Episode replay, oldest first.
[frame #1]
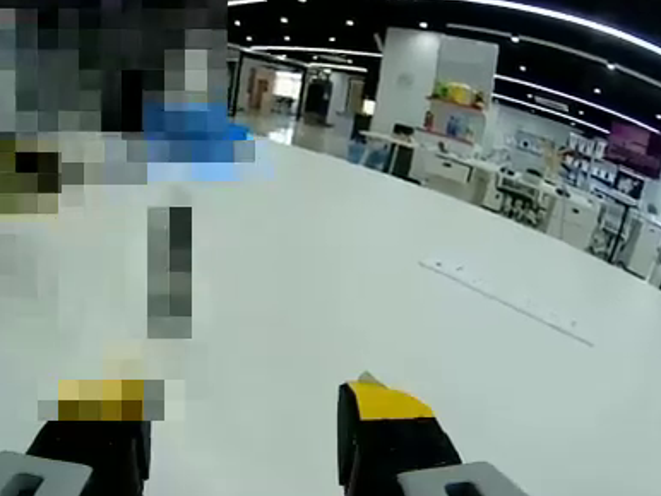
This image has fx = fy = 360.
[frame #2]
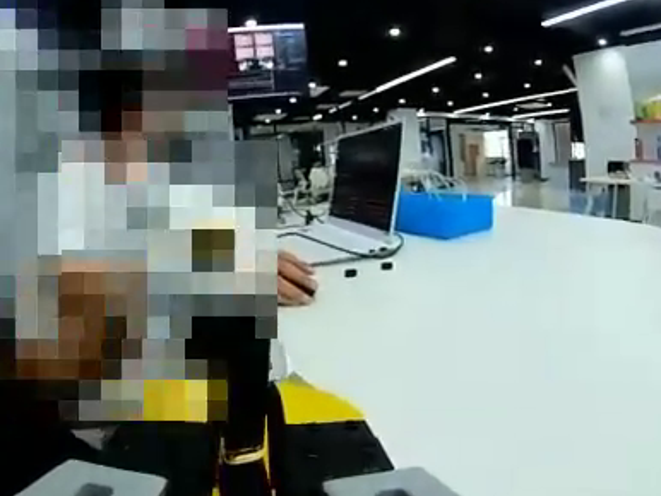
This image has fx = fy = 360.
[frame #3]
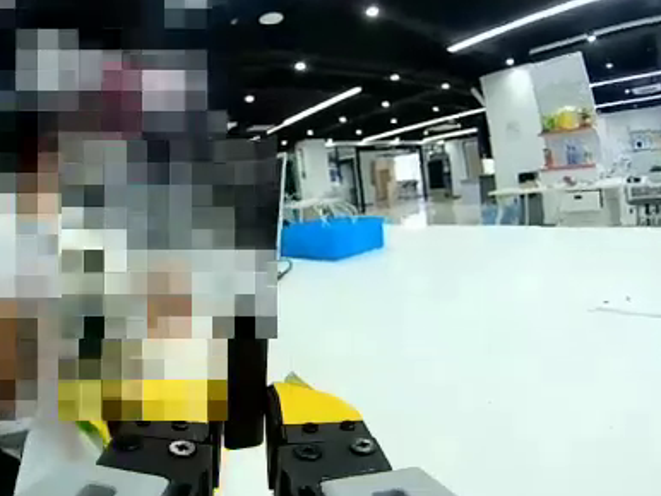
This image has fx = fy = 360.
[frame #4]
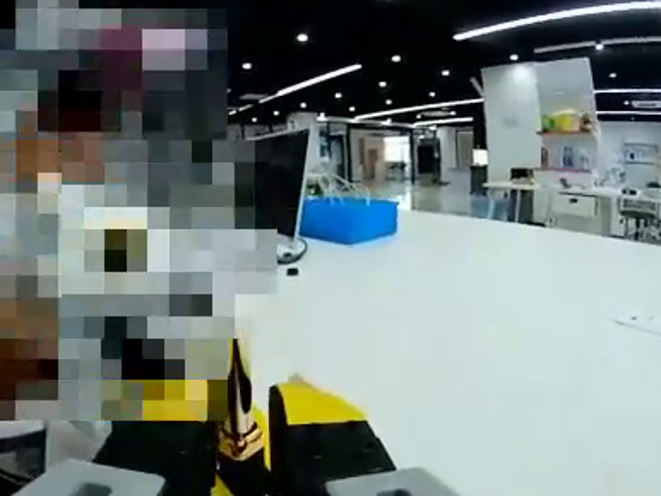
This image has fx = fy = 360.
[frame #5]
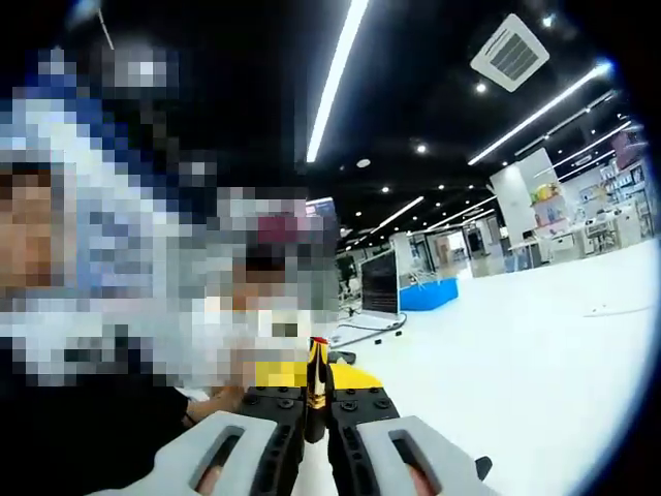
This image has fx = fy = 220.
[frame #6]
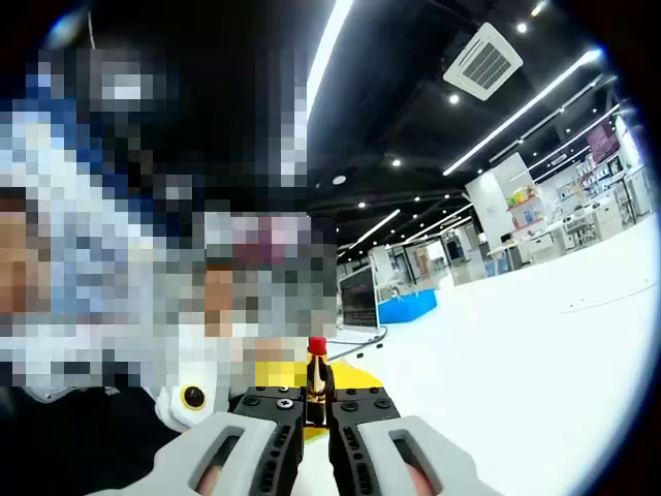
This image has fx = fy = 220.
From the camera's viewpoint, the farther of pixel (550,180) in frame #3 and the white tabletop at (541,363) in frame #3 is pixel (550,180) in frame #3.
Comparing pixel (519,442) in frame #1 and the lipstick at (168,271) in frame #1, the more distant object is the lipstick at (168,271) in frame #1.
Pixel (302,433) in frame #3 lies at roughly 79 millimeters from the camera.
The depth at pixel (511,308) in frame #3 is 435 millimeters.
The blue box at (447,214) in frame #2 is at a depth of 771 millimeters.
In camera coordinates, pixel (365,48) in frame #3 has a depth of 3762 millimeters.
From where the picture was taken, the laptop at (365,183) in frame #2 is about 770 millimeters away.
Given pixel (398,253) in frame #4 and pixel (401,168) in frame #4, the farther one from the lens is pixel (401,168) in frame #4.
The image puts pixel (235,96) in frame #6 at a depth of 1565 millimeters.
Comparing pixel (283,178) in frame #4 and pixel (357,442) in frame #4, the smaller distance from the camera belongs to pixel (357,442) in frame #4.
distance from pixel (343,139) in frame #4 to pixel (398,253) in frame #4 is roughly 4406 millimeters
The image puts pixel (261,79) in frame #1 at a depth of 4624 millimeters.
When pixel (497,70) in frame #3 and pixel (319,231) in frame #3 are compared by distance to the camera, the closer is pixel (319,231) in frame #3.
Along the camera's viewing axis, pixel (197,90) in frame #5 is 1240 millimeters out.
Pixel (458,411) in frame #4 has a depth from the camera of 264 millimeters.
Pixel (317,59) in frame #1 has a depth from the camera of 4817 millimeters.
